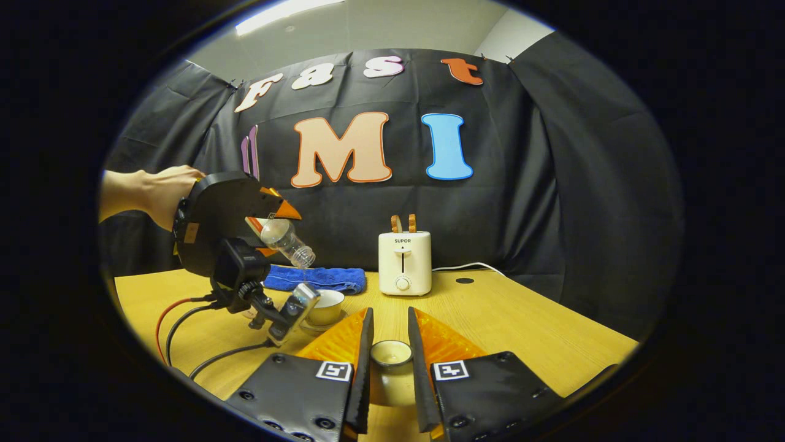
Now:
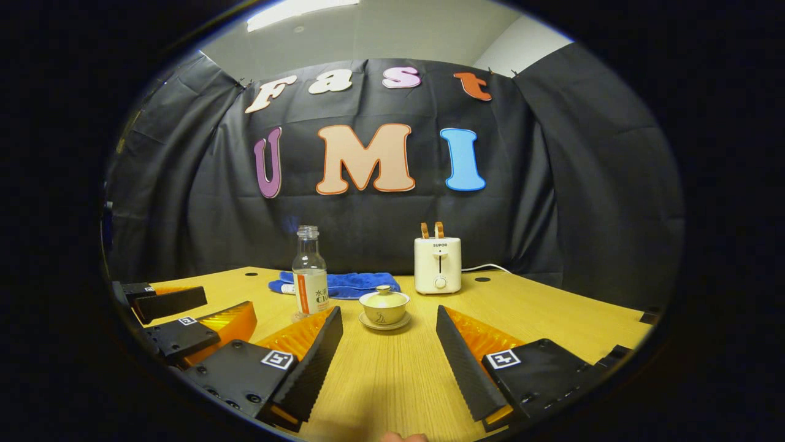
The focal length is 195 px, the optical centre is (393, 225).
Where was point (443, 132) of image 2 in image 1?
[424, 118]
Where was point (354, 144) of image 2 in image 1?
[328, 135]
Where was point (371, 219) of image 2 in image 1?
[345, 212]
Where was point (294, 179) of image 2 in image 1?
[274, 174]
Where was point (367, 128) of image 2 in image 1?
[343, 119]
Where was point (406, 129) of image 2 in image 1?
[383, 116]
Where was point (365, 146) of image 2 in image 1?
[339, 136]
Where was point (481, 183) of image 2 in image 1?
[467, 171]
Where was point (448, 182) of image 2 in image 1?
[428, 170]
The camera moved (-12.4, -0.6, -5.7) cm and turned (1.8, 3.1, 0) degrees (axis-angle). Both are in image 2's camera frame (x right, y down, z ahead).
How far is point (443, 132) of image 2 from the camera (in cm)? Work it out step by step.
In image 1: (424, 118)
Lens distortion: too large to triangulate
Estimated depth ≈ 71.9 cm
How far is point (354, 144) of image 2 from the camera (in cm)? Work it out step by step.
In image 1: (328, 135)
Lens distortion: too large to triangulate
Estimated depth ≈ 70.4 cm
